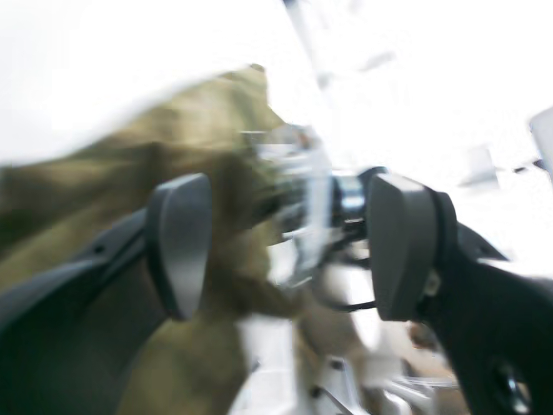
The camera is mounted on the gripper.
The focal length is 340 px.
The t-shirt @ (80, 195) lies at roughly 20.7 cm from the camera.
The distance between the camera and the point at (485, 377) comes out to 6.7 cm.
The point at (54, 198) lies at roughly 19.7 cm from the camera.
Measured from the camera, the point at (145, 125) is 25.8 cm away.
